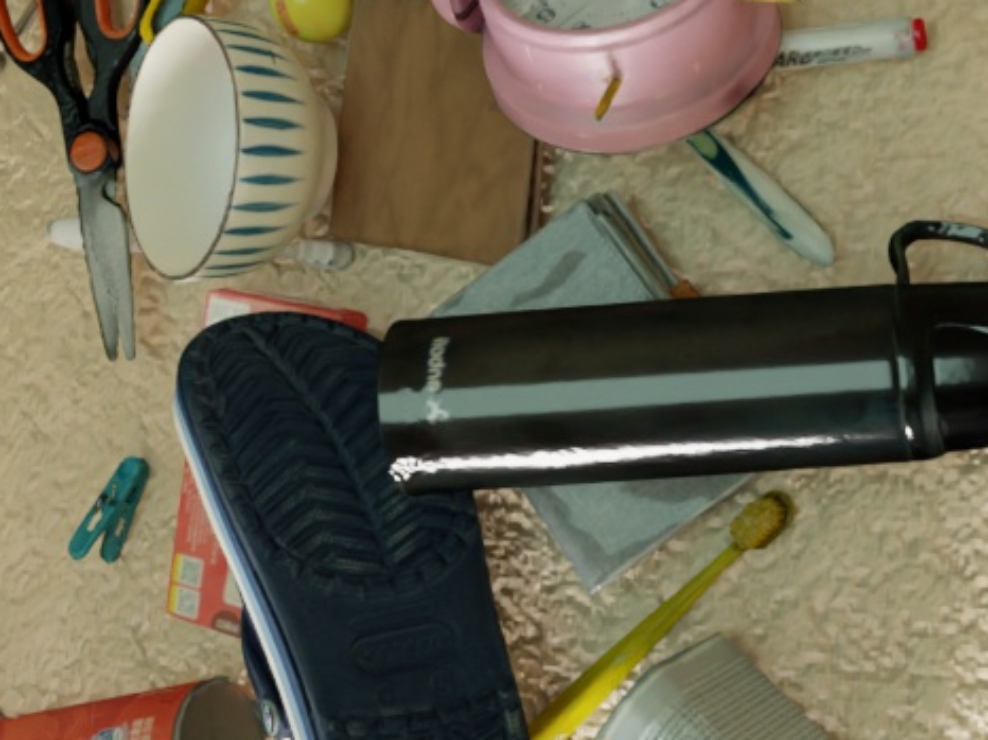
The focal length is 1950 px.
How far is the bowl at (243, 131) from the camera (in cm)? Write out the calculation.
Edges: (209, 17), (209, 281)
Actual size ~ 11.7 cm
Apparent size = 281 - 17 = 264 px
Distance = focal length * actual size / apparent size = 1950 * 11.7 / 264 = 86.4 cm
